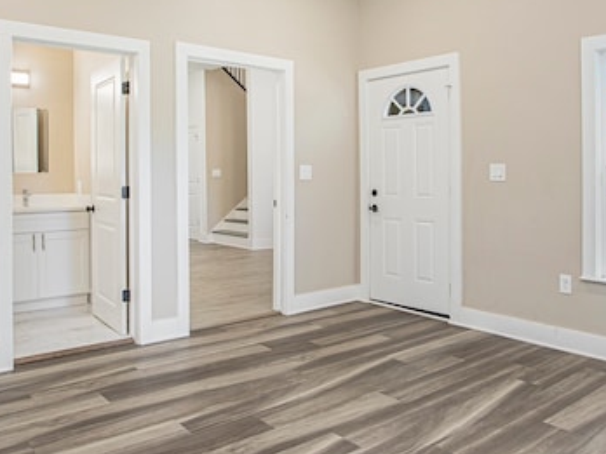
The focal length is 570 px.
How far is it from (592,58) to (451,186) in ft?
4.65

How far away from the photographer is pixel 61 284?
5152 millimetres

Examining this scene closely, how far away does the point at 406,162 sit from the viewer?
5.01m

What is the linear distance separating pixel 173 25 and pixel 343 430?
3.07m

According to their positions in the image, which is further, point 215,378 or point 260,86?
point 260,86

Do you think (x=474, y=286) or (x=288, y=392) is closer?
(x=288, y=392)

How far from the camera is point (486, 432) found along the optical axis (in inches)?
111

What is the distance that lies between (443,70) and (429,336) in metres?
2.15

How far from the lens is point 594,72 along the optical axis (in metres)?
3.72

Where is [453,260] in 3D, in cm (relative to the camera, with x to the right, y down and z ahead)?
(123, 26, 468)

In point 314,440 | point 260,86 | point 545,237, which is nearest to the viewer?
point 314,440

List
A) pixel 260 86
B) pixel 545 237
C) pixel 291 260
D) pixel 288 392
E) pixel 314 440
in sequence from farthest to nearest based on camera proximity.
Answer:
pixel 260 86
pixel 291 260
pixel 545 237
pixel 288 392
pixel 314 440

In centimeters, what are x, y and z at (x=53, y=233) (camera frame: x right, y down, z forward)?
(-218, 5, 506)

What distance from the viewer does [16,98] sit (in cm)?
552

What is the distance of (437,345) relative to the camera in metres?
4.15

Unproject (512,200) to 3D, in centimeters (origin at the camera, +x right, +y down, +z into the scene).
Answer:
(157, -20, 425)

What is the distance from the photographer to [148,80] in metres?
4.10

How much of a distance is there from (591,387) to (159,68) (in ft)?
11.6

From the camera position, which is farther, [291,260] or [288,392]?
[291,260]

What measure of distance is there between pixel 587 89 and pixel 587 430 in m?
2.20

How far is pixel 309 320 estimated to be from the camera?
482 cm

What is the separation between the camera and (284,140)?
16.3ft

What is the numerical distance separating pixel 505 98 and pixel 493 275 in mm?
1363
